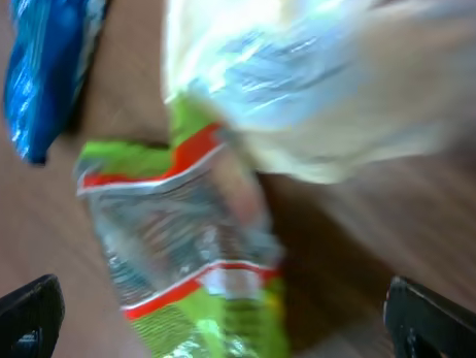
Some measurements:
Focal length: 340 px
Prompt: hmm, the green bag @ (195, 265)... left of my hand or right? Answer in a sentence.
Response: The side of the gripper that the green bag @ (195, 265) is on is the left.

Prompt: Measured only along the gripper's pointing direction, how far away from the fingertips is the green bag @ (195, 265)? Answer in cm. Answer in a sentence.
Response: Along where the gripper points, the separation between its tips and the green bag @ (195, 265) is 4.4 cm.

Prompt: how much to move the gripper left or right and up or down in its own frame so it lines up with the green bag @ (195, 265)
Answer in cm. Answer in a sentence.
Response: It's 1.2 cm to the left and 2.7 cm down in the gripper's frame.

